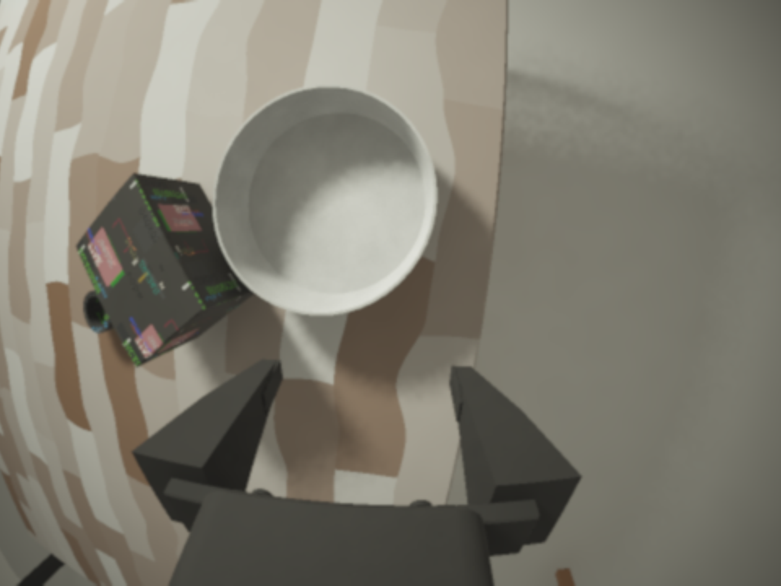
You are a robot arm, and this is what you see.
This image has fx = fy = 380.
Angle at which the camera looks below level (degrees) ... 79
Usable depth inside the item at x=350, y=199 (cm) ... 3
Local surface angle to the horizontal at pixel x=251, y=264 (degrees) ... 82
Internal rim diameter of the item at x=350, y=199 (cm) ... 12
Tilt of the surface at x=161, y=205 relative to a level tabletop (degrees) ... 90
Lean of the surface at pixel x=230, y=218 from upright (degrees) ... 7
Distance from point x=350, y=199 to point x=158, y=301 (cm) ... 12
